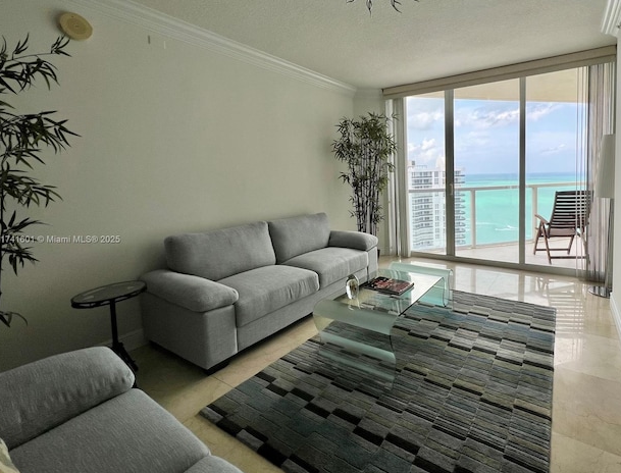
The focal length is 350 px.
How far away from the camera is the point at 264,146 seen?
12.9 ft

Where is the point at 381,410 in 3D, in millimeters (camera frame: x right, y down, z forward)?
(397, 967, 1958)

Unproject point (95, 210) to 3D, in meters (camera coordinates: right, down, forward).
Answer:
(-1.55, -0.19, 2.57)

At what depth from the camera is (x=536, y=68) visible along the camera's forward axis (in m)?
4.10

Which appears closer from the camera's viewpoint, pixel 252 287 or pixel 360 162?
pixel 252 287

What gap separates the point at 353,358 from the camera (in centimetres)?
247

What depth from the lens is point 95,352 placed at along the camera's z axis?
60.8 inches

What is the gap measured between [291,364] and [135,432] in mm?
1384

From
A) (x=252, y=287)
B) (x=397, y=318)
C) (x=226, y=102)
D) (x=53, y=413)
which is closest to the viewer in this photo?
(x=53, y=413)

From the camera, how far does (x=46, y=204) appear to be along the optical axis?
88.0 inches

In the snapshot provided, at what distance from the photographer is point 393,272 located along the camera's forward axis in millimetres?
3237

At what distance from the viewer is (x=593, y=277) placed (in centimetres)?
398

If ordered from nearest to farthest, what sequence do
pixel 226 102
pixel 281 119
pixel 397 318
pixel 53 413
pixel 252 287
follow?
pixel 53 413 < pixel 397 318 < pixel 252 287 < pixel 226 102 < pixel 281 119

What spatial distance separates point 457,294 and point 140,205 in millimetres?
3173

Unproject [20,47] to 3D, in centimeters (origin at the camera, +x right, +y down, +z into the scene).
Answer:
(-174, -114, 217)

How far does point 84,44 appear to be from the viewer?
8.11ft

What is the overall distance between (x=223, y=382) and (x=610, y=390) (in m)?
2.34

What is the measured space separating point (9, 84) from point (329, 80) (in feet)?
11.3

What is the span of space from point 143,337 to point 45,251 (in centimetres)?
98

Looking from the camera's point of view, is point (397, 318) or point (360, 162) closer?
point (397, 318)

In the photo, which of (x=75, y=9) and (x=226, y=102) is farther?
(x=226, y=102)

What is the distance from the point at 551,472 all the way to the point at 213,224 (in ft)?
9.74

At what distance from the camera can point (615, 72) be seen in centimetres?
361
